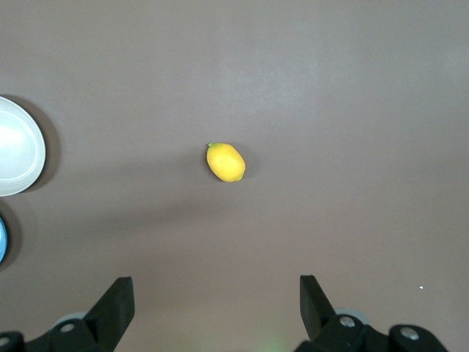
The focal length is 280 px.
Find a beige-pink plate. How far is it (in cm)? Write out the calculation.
Location: (18, 155)
Edge pixels: (23, 108), (23, 191)
Apparent size = 191 − 108 = 83 px
Physical size ≈ 16.6 cm
Depth = focal length × physical size / apparent size = 280 × 16.6 / 83 = 56.0 cm
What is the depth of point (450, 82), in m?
0.593
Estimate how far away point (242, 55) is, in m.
0.565
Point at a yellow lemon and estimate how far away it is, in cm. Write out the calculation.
Location: (226, 162)
Edge pixels: (208, 145), (241, 178)
Apparent size = √((241 − 208)² + (178 − 145)²) = 47 px
Physical size ≈ 9.7 cm
Depth = focal length × physical size / apparent size = 280 × 9.7 / 47 = 57.8 cm
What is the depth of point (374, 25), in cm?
56.4
